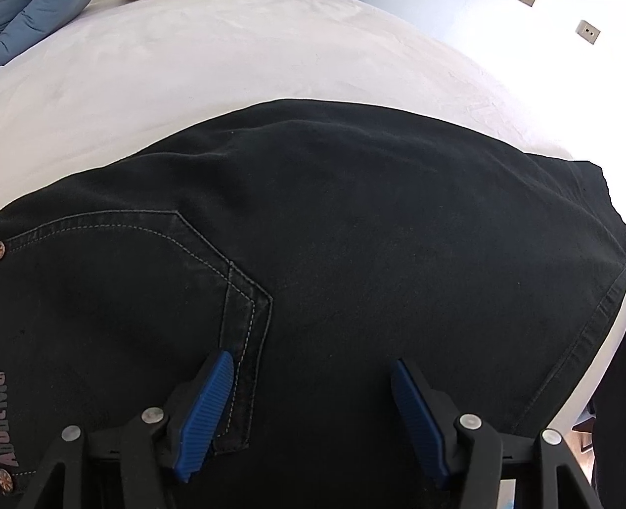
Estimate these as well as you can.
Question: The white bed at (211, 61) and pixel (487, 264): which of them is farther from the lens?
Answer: I think the white bed at (211, 61).

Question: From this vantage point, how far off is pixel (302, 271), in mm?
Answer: 136 mm from the camera.

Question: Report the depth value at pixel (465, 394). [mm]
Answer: Looks like 120 mm.

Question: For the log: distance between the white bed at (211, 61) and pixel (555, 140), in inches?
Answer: Estimated: 23.6 in.

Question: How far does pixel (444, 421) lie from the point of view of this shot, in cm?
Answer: About 7.0 cm from the camera.

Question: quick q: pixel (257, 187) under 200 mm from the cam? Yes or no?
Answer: yes

